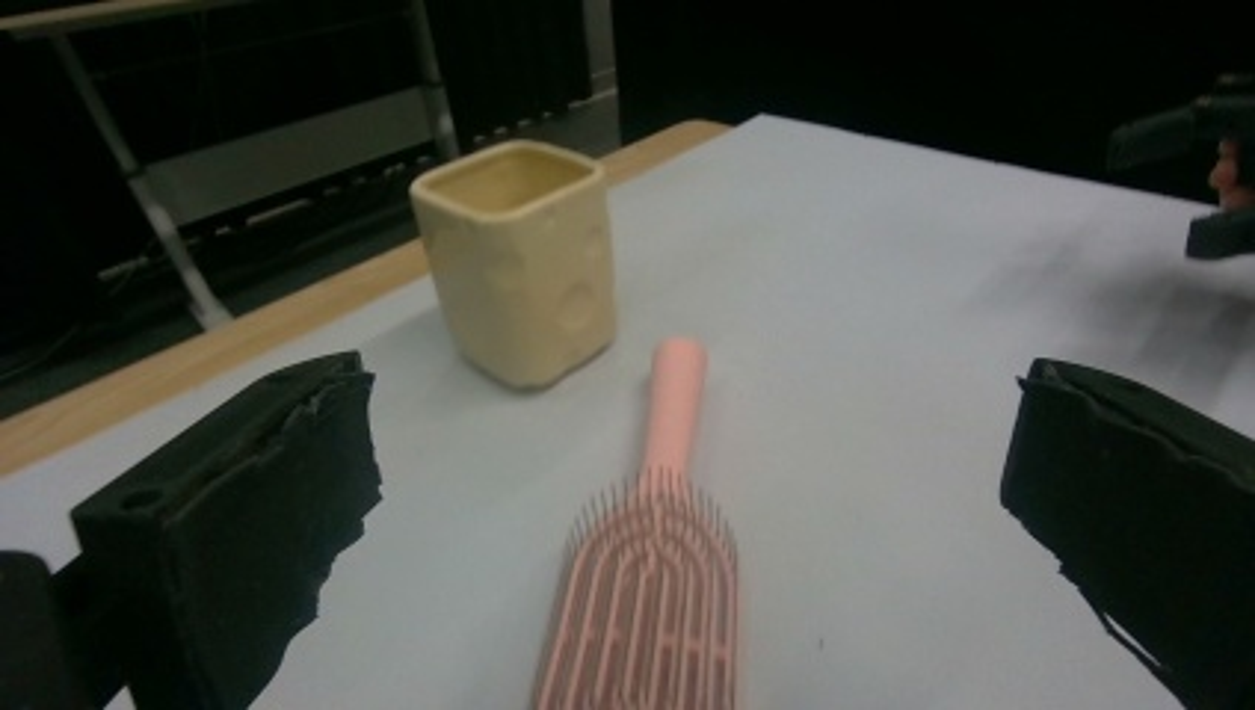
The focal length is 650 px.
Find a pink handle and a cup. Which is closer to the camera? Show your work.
Pink handle: pixel (682, 353), depth ≈ 34.3 cm
Cup: pixel (510, 214), depth ≈ 29.8 cm
Depths: 29.8 < 34.3
Closer: cup
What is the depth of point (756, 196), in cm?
54.2
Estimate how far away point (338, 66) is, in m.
1.628
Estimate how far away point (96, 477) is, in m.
0.333
